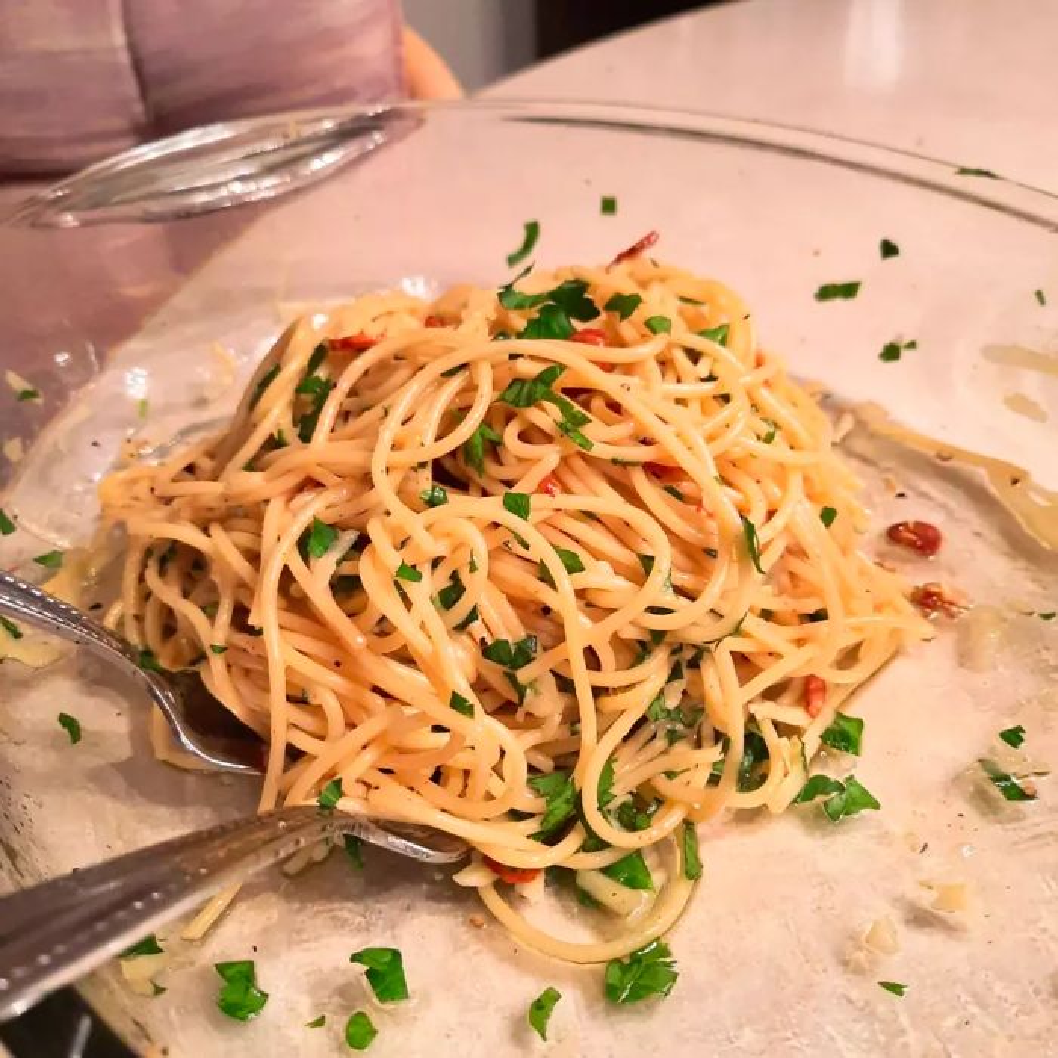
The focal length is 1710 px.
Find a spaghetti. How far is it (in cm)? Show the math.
Pixel: (525, 573)
Edges: (108, 513), (924, 621)
Span in the image = √((924 - 108)² + (621 - 513)²) = 823 px
Physical span ≈ 16.2 cm
Distance = focal length × physical span / span in the image = 1710 × 16.2 / 823 = 33.7 cm
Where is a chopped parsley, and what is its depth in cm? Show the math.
Pixel: (641, 974)
Edges: (606, 992), (671, 959)
Span in the image = √((671 - 606)² + (992 - 959)²) = 73 px
Physical span ≈ 1.3 cm
Distance = focal length × physical span / span in the image = 1710 × 1.3 / 73 = 30.5 cm
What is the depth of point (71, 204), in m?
0.425
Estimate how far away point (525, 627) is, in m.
0.335
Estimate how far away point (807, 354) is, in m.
0.440
